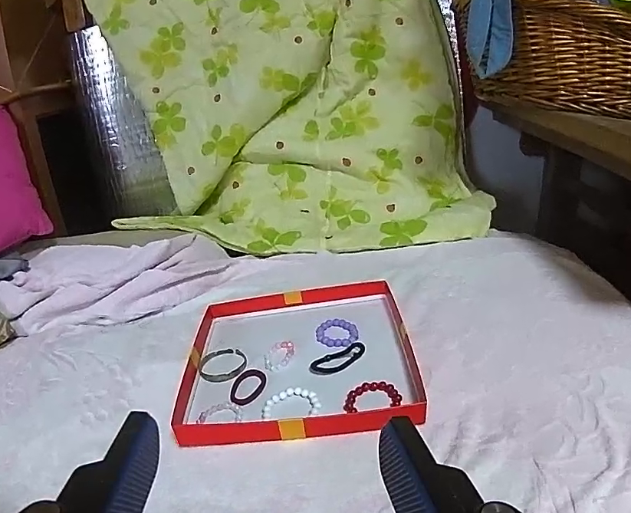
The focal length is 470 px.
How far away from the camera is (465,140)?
1.18 m

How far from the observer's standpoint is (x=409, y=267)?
2.656 ft

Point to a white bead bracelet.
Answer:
(292, 403)

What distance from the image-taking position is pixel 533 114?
0.83 m

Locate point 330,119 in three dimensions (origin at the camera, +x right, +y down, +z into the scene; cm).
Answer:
(3.9, -33.0, 110.0)

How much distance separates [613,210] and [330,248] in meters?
0.72

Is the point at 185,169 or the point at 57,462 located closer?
the point at 57,462

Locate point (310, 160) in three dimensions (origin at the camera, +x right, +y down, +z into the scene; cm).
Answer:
(-0.8, -22.0, 106.9)

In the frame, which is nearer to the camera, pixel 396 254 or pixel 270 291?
pixel 270 291

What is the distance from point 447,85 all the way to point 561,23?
415 millimetres

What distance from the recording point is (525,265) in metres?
0.76

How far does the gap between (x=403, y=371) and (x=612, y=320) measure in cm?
34.0

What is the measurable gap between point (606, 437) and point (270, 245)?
712 mm

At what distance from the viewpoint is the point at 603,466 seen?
1.196ft

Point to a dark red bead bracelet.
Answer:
[374, 396]

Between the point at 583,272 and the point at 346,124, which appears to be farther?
the point at 346,124

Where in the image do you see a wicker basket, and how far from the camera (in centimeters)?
[564, 57], 69.4 centimeters

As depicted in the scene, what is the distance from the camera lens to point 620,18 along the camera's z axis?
1.986ft

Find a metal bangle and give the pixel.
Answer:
(223, 363)

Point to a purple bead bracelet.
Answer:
(338, 330)

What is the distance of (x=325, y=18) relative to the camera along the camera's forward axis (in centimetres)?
103.3

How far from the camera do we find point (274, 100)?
107.7 centimetres
